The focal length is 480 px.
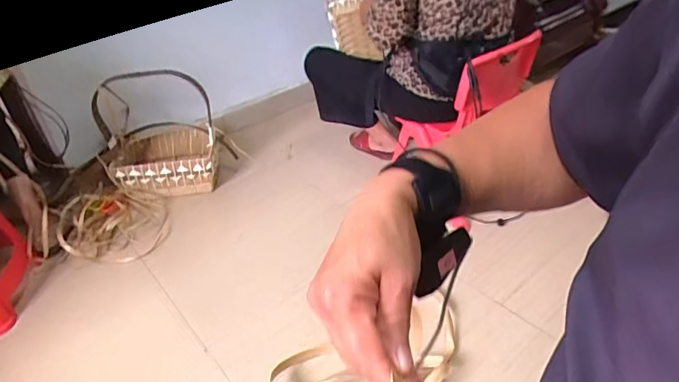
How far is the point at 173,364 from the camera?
104.6cm

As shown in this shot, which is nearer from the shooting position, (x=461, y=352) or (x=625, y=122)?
(x=625, y=122)

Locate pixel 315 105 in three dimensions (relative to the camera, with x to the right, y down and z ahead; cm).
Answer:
(-8.7, -30.5, 171.4)

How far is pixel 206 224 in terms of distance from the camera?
1.48 m

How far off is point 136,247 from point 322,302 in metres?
1.22

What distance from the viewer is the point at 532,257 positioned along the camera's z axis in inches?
45.11

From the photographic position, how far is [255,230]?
1.50m

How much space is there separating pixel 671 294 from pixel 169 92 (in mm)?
1510

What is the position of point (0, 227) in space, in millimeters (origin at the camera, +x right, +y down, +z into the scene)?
(-911, 99, 1283)

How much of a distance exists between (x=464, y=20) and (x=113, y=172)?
110.0 centimetres

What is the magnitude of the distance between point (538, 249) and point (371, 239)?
96.8 centimetres

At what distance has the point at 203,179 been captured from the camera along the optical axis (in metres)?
1.50

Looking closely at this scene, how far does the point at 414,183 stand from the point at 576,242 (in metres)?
0.99

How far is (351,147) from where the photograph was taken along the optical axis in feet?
5.42

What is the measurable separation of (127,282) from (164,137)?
55.3 centimetres

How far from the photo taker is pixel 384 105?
1.18 metres

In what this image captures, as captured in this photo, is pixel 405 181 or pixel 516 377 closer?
pixel 405 181

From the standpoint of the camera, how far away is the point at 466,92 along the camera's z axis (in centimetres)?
113.2

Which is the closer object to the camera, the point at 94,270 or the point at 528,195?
the point at 528,195

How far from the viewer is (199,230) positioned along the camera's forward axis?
1.46 meters

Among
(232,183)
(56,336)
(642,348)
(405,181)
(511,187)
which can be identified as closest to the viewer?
(642,348)

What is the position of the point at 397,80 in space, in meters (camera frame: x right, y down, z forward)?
(0.151, -0.285, 1.236)

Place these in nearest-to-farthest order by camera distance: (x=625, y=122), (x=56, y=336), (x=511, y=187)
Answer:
(x=625, y=122), (x=511, y=187), (x=56, y=336)
